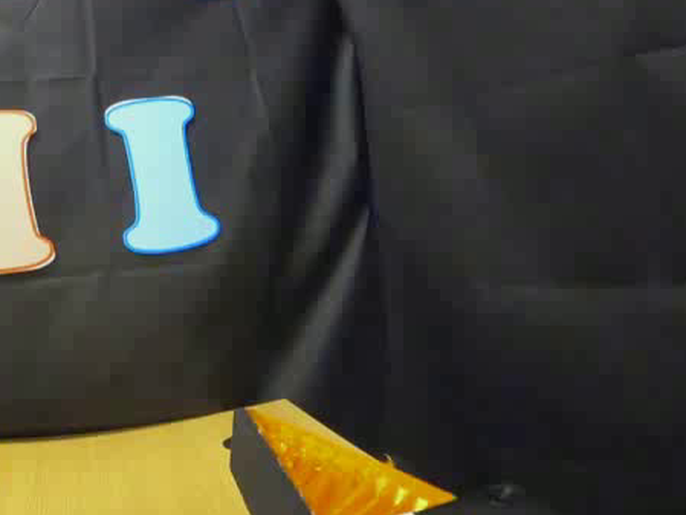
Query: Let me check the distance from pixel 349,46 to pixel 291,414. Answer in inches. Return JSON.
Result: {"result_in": 36.1}
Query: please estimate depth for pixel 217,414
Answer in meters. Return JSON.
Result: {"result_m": 0.900}
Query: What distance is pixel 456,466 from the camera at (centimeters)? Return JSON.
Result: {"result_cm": 95.7}
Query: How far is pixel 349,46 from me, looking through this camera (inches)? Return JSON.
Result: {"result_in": 43.3}
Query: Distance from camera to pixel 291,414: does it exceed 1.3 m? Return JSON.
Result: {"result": false}
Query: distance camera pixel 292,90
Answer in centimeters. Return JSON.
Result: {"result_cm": 100.0}
